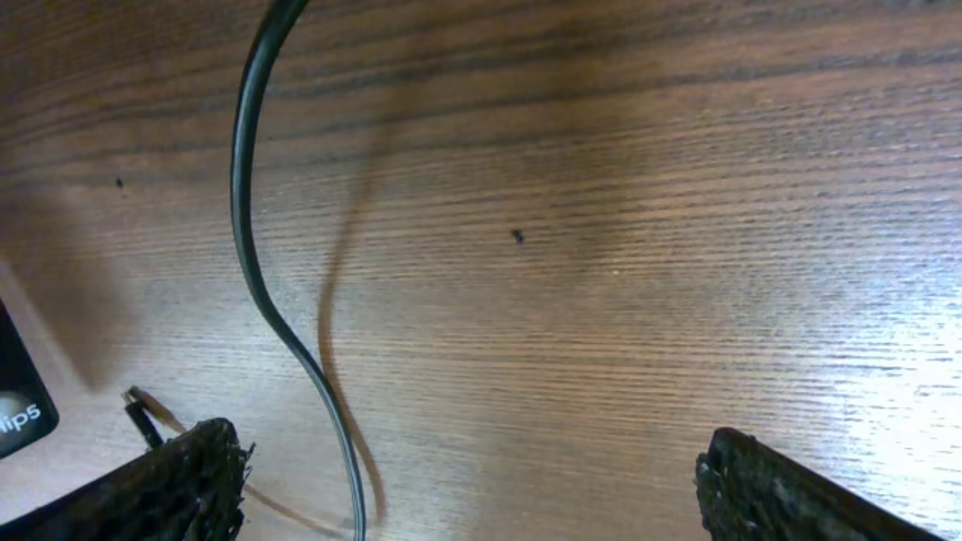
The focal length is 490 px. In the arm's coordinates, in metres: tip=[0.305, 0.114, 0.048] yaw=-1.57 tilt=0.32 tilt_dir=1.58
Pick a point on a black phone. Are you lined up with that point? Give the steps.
Black phone: at (27, 412)
Where the gripper would land: (539, 307)
Error right in the image ~ -0.218 m
Error up in the image ~ -0.076 m
Image right, in the arm's axes = (cos(yaw), sin(yaw)) = (cos(-1.57), sin(-1.57)) = (0.001, -1.000)
Image up, in the arm's axes = (-sin(yaw), cos(yaw)) = (1.000, 0.001)
Move = error right * image right + error up * image up = -0.218 * (0.001, -1.000) + (-0.076) * (1.000, 0.001) = (-0.076, 0.218) m
Target = tip + move = (0.305, 0.114) + (-0.076, 0.218) = (0.229, 0.332) m
Length of the move = sqrt((-0.076)**2 + 0.218**2) = 0.231 m
Lined up (within 0.02 m)? 0.231 >= 0.02, so no
